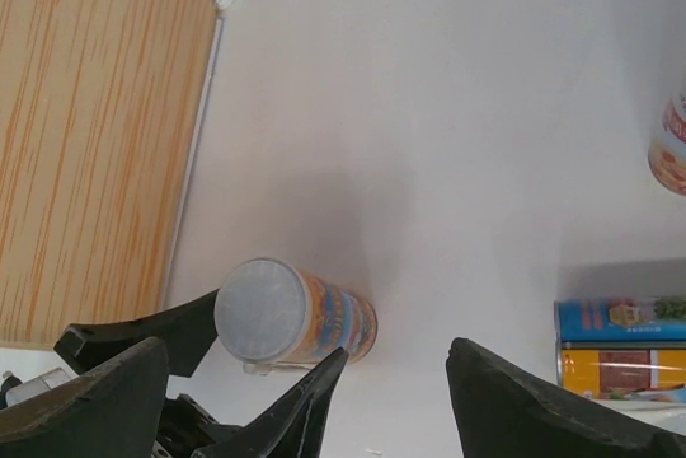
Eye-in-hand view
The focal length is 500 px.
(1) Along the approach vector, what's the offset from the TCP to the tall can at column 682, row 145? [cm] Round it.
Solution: 16 centimeters.
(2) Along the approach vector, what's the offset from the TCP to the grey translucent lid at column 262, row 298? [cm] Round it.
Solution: 11 centimeters.
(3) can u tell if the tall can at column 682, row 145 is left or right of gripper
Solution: Right.
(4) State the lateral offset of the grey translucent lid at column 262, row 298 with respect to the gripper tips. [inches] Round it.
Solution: Left by 1 inch.
